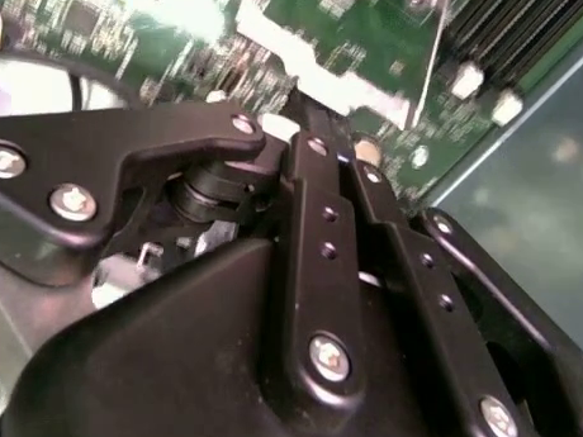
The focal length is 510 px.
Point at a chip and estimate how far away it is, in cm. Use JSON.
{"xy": [81, 18], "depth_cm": 18.7}
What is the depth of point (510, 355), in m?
0.097
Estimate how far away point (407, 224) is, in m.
0.114
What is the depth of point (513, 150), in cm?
19.7
